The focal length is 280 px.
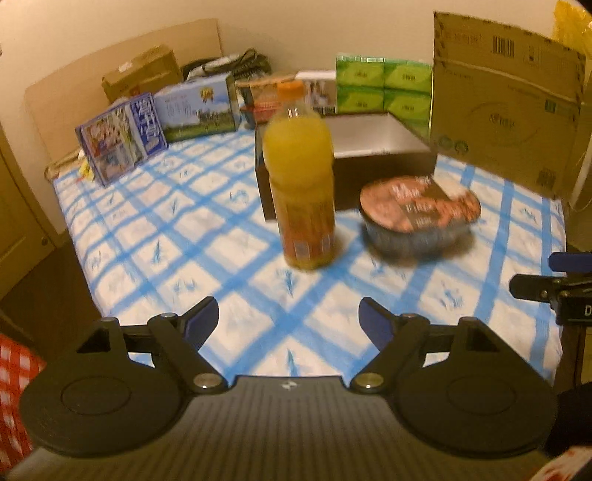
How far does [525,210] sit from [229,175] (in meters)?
0.739

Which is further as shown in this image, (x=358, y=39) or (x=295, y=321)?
(x=358, y=39)

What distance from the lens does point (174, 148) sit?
88.5 cm

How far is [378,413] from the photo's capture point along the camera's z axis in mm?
48

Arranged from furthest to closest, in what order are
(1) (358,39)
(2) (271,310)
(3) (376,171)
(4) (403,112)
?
(1) (358,39) > (4) (403,112) > (3) (376,171) > (2) (271,310)

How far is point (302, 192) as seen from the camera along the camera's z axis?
1.105ft

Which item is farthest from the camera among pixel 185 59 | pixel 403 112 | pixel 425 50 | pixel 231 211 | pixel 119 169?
pixel 185 59

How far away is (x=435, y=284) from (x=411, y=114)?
1.637 ft

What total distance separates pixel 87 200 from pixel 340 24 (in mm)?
1335

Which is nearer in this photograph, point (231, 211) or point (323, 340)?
point (323, 340)

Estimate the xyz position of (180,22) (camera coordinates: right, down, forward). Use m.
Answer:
(-0.716, -1.397, 1.310)

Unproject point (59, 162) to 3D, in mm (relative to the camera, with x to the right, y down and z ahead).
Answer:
(-1189, -371, 1029)

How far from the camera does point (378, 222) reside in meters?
0.367

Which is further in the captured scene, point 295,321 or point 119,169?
point 119,169

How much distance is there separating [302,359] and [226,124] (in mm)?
821

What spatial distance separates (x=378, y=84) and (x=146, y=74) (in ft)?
4.013

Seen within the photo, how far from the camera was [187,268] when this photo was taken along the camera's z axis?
454 millimetres

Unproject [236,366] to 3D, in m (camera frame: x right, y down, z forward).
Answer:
(-0.067, 0.168, 0.319)

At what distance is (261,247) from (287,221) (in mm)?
120

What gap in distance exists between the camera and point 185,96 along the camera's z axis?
814mm

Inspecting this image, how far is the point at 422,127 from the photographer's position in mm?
657

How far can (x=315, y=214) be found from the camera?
35.8cm

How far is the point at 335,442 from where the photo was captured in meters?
0.041
